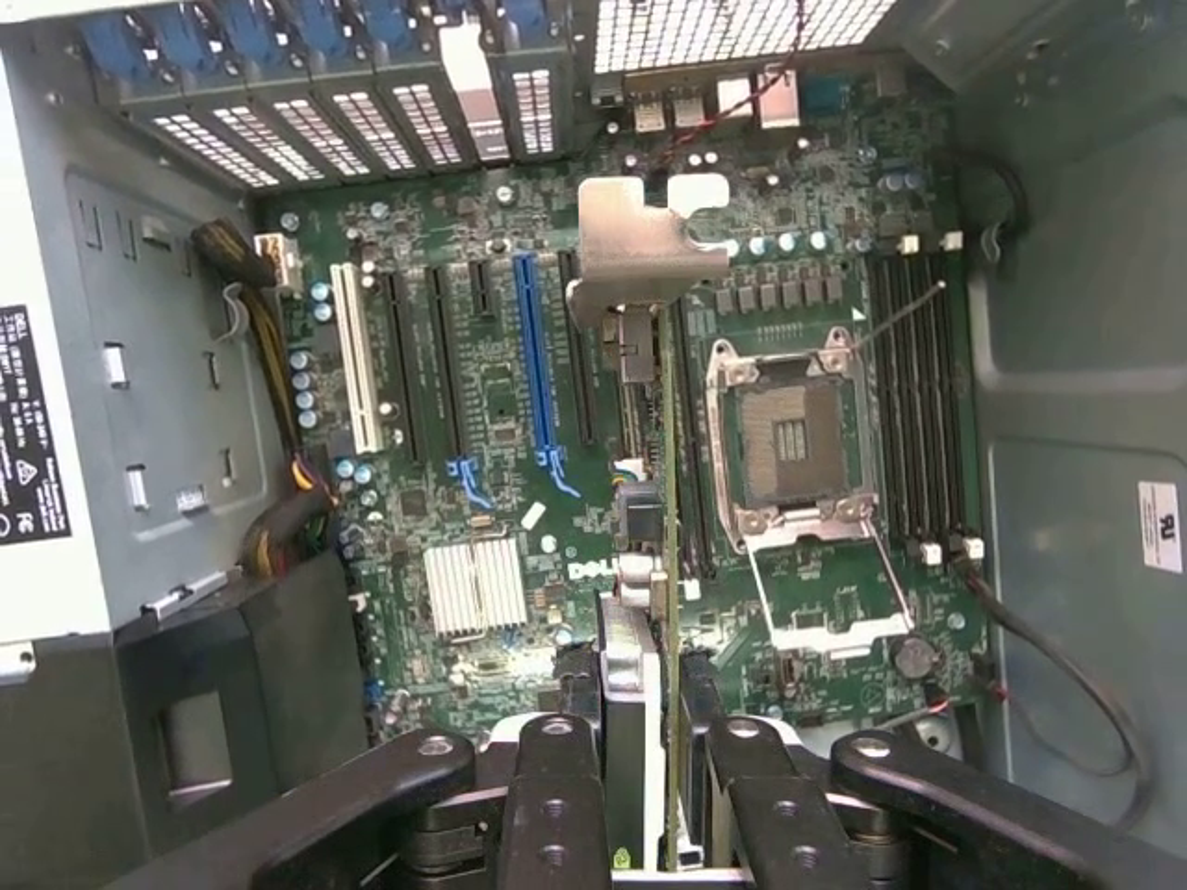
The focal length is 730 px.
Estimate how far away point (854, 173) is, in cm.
34.0
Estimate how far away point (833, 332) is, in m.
0.344
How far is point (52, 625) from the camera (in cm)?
20.3
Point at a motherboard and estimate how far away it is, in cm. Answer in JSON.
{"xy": [488, 444], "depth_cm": 34.5}
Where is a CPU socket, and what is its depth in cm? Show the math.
Location: (789, 416)
Edge pixels: (781, 355), (800, 535)
Apparent size = √((800 − 781)² + (535 − 355)²) = 181 px
Actual size ≈ 8.6 cm
Distance = focal length × actual size ÷ apparent size = 730 × 8.6 ÷ 181 = 34.7 cm
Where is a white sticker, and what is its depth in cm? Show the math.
Location: (1156, 495)
Edge pixels: (1156, 483), (1163, 570)
Apparent size = √((1163 − 1156)² + (570 − 483)²) = 87 px
Actual size ≈ 3.0 cm
Distance = focal length × actual size ÷ apparent size = 730 × 3.0 ÷ 87 = 25.2 cm
